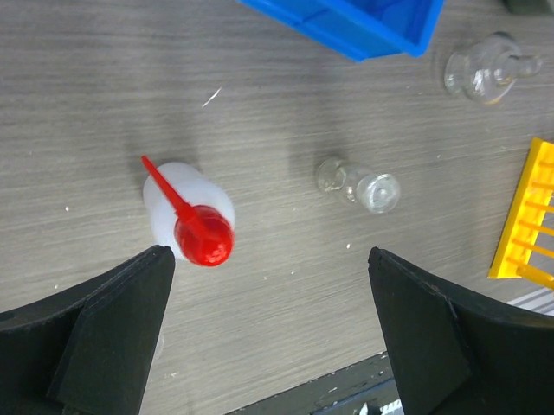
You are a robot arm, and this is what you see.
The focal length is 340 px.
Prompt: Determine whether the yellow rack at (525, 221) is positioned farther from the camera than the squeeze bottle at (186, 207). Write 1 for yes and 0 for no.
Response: 1

